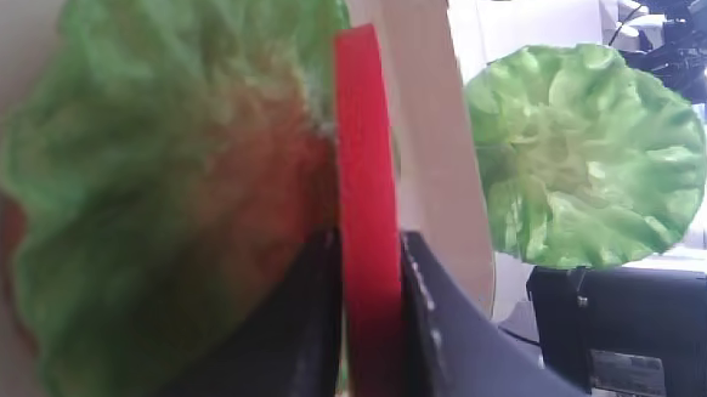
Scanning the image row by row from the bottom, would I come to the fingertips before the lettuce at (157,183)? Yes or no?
Yes.
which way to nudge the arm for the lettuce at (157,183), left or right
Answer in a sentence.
Pretty sure it's left.
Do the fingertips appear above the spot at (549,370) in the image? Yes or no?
Yes.
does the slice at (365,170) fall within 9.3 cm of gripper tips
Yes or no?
Yes
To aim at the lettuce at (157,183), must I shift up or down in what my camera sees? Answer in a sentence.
Go up to aim at the lettuce at (157,183).
